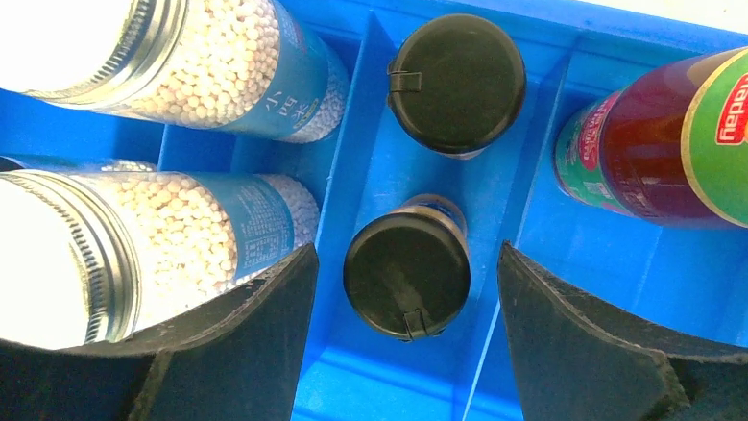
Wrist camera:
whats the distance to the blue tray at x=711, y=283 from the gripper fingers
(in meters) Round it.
~0.12 meters
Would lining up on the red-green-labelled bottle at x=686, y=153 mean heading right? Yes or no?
Yes
